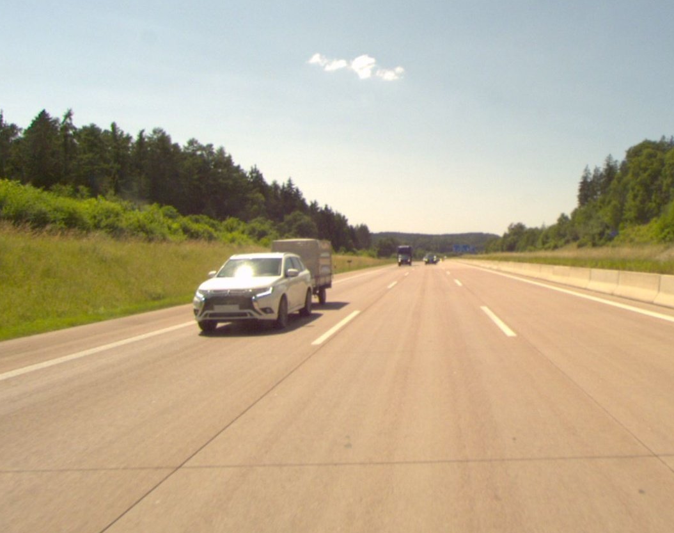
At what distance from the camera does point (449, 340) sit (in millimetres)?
10832

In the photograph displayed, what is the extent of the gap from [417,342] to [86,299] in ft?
49.6

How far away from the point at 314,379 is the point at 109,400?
8.10ft

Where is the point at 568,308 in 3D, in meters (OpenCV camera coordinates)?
(6.53, 1.17, 15.27)

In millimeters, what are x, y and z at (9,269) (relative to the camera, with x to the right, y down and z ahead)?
(-10616, 102, 21607)

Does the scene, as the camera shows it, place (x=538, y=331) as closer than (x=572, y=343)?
No

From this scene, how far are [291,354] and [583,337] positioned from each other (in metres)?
5.38

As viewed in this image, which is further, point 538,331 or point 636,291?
point 636,291

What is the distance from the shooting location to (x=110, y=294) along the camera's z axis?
23849 millimetres

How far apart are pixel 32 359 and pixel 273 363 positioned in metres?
4.67

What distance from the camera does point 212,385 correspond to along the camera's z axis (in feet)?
26.5

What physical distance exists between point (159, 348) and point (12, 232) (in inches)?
681

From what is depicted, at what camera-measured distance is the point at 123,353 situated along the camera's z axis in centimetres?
1141

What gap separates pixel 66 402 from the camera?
763cm

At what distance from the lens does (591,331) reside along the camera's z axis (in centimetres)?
1102

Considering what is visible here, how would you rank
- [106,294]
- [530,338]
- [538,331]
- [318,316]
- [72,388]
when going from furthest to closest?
[106,294] → [318,316] → [538,331] → [530,338] → [72,388]

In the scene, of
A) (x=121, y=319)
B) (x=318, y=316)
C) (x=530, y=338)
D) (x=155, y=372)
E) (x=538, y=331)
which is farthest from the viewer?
(x=121, y=319)

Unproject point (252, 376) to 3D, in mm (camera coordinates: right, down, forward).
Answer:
(-1077, 1561, 8595)

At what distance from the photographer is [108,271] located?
27.0m

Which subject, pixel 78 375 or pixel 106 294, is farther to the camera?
pixel 106 294

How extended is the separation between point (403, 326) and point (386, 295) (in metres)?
10.1

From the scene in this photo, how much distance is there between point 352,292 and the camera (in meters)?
26.0

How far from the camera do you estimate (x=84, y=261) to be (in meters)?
26.5
